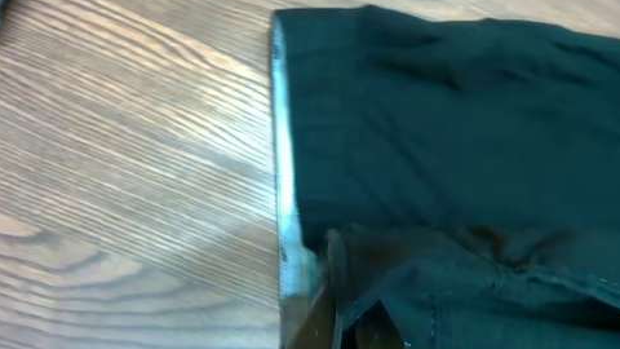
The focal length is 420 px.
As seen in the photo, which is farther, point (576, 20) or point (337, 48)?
point (576, 20)

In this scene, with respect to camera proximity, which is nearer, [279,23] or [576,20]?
[279,23]

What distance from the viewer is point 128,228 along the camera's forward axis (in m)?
0.300

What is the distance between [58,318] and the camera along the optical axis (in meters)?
0.291

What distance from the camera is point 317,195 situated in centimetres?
30.7

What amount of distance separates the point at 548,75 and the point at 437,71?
10.4cm

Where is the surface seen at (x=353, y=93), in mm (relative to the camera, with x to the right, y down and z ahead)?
(33, -60, 310)

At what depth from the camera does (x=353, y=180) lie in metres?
0.309

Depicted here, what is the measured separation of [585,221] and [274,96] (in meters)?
0.273

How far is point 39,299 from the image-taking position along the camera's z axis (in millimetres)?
291

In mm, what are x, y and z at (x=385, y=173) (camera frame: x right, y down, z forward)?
(57, -1, 312)

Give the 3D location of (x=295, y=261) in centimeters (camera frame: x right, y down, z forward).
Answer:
(-1.0, 6.2, 30.6)

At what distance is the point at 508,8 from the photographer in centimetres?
34.8

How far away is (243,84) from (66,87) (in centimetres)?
11.9

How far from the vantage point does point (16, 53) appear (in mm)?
301

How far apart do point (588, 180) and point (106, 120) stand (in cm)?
37.9

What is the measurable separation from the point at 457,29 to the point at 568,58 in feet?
0.344

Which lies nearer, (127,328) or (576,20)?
(127,328)

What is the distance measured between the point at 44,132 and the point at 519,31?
1.212 ft

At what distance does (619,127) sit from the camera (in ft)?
1.111

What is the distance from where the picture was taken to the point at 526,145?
12.96 inches
